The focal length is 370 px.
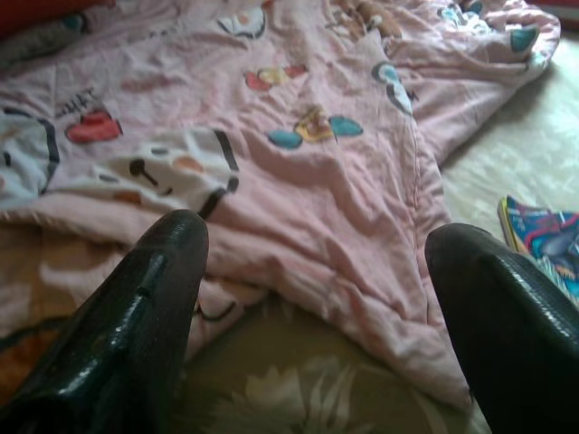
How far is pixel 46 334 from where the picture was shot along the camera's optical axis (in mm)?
281

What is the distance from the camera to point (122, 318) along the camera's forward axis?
0.191 ft

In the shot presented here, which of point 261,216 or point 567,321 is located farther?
point 261,216

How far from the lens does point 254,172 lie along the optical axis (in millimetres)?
390

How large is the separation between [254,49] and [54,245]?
51.6 cm

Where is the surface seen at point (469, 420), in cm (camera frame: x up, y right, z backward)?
(-16.5, 14.7, -29.2)

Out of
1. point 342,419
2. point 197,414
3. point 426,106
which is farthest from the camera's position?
point 426,106

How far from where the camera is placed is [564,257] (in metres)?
0.390

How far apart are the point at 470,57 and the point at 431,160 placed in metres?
0.283

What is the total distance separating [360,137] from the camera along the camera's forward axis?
0.461 m

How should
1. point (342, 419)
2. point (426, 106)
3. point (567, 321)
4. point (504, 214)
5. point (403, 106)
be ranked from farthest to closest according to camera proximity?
point (426, 106), point (403, 106), point (504, 214), point (342, 419), point (567, 321)

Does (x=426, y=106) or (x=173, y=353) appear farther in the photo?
(x=426, y=106)

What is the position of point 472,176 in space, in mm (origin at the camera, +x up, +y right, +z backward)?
(57, 251, -494)

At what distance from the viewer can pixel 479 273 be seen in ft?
0.243

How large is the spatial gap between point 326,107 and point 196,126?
0.625ft

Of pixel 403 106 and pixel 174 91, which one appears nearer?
pixel 403 106

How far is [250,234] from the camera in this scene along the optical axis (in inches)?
12.73

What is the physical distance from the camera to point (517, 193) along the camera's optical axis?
476 millimetres

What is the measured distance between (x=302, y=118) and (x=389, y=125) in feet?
0.368

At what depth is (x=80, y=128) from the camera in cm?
46.0

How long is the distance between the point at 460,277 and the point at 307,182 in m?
0.314

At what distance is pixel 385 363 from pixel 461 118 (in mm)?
393

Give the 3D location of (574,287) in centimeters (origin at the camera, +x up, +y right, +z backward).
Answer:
(-6.9, 28.7, -36.1)
